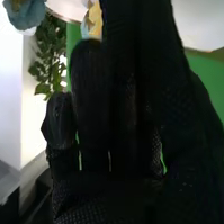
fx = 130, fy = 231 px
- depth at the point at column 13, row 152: 8.6 ft
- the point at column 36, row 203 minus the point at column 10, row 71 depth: 2.0 ft
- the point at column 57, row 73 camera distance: 8.9 ft
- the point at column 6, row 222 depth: 7.9 ft
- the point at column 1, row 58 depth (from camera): 7.9 ft
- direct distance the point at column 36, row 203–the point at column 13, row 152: 2.9 ft
